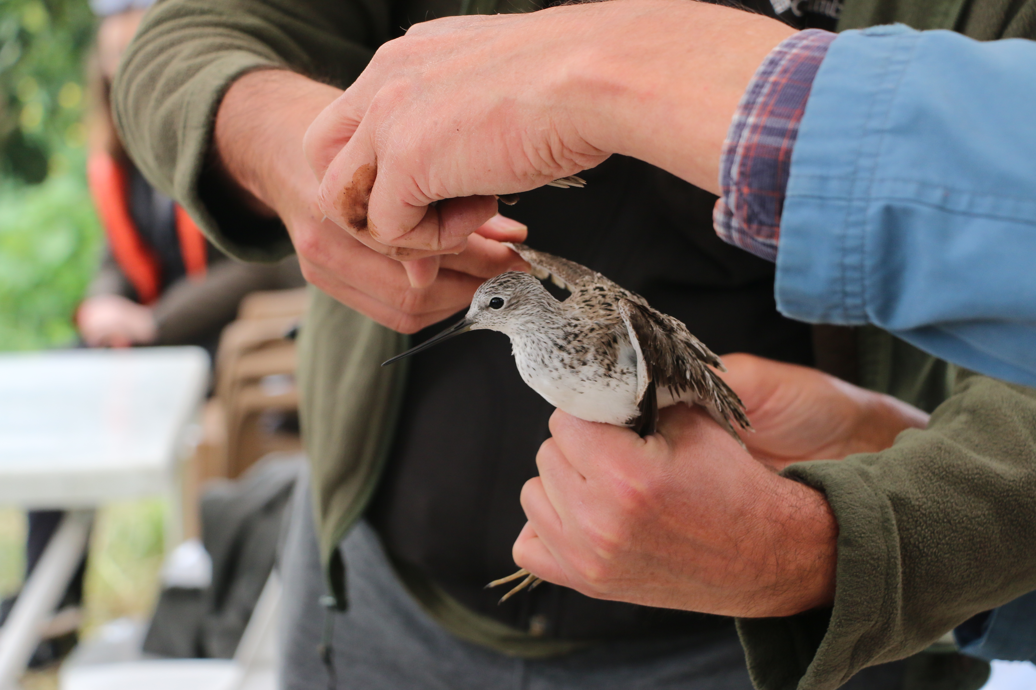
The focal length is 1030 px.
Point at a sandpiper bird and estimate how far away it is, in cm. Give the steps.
Location: (597, 352)
Edges: (476, 296), (749, 423)
Size in pixels = sqrt((749 - 476)^2 + (423 - 296)^2) = 301 px
True size: about 11.8 cm
Depth = focal length * true size / size in pixels = 1030 * 11.8 / 301 = 40.4 cm
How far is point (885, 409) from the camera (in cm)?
48.4
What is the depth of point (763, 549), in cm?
38.6
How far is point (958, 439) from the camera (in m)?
0.42
